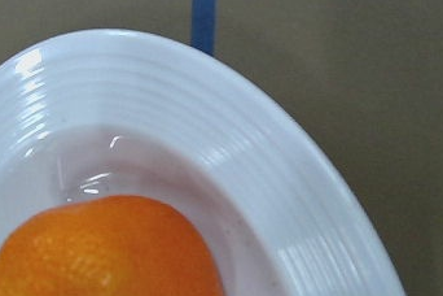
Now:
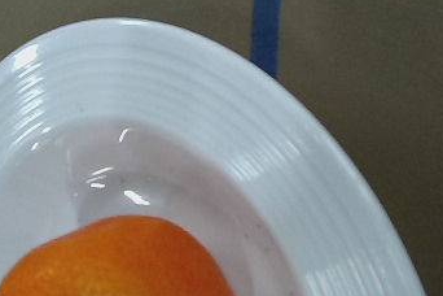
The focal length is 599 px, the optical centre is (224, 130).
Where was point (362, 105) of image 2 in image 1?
[288, 82]
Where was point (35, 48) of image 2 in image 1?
moved
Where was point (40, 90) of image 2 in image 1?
moved
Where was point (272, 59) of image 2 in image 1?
[211, 42]
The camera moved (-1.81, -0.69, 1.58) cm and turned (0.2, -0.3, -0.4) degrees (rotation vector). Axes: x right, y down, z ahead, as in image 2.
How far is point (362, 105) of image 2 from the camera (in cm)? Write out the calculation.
Match in image 1: (288, 82)
Lens distortion: small
Without the rotation = (288, 82) rotated by (-0.2, 0.3, 0.4) degrees = (291, 85)
Parallax in x = 291 − 362 = -71 px
Pixels from centre = 291 − 224 = 67 px
Depth = (focal length × move right − pixels from centre × move ahead) ÷ parallax = (599 × (-1.81) − 67 × 1.58) ÷ (-71) = (-1084.19 − 105.86) ÷ (-71) = -1190.05 ÷ (-71) = 16.8 cm
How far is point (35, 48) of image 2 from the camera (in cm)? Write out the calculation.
Match in image 1: it moved, so can't triangulate
Depth by eye ≈ 19.2 cm
